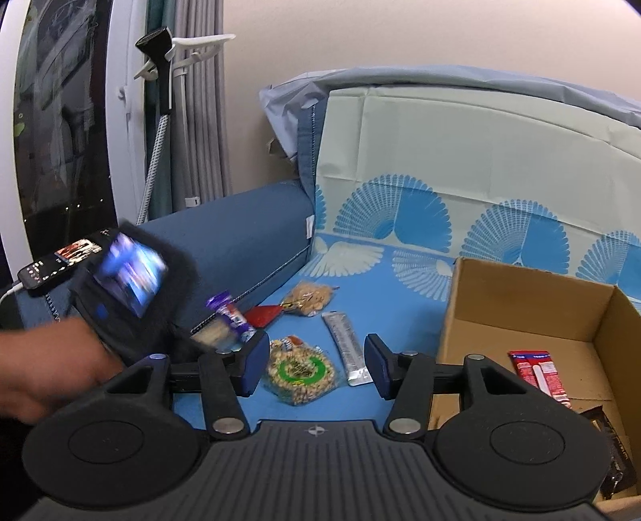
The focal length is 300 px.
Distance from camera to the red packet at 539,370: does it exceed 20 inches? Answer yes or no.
No
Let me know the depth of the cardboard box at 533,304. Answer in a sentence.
It's 13.6 inches away.
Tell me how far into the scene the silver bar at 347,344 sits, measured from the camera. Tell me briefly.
Maybe 15.9 inches.
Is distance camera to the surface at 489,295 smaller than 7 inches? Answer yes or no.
No
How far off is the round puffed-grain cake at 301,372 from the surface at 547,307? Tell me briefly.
Roughly 14.0 inches in a straight line.
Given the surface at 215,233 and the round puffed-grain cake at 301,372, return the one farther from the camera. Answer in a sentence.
The surface at 215,233 sits farther back.
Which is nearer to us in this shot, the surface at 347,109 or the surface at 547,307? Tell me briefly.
The surface at 547,307, I think.
